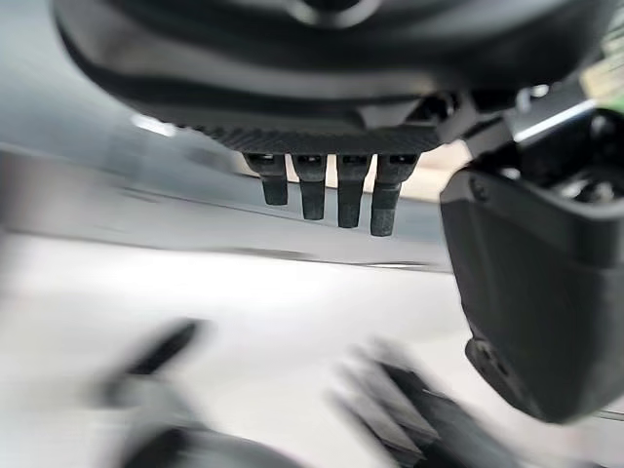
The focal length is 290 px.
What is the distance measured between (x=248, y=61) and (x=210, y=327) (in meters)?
0.63

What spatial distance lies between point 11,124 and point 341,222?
238 millimetres

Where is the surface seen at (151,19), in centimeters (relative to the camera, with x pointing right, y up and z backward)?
(-2.5, 3.2, -4.2)

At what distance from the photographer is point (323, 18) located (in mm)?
42

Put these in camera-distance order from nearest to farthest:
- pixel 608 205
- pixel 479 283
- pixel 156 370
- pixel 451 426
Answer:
pixel 608 205
pixel 479 283
pixel 451 426
pixel 156 370

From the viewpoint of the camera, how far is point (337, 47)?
42mm

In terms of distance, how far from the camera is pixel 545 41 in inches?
1.64

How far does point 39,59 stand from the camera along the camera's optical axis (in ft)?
0.58

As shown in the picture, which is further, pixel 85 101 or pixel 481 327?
pixel 85 101

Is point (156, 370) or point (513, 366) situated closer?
point (513, 366)

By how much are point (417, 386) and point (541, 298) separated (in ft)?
0.53

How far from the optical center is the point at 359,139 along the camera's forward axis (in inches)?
2.67

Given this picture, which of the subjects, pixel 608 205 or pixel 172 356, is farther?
pixel 172 356

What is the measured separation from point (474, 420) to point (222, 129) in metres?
0.22

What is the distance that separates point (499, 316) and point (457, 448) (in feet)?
0.53

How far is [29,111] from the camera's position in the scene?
19.4cm

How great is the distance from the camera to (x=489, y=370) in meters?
0.09

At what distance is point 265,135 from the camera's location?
69mm

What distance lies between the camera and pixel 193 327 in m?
0.58

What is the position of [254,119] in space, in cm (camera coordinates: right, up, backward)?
(-1.3, 2.4, -5.6)

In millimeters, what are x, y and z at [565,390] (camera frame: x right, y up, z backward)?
(55, -34, -69)

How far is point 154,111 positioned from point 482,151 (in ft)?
0.21

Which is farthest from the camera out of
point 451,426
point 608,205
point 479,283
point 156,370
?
point 156,370
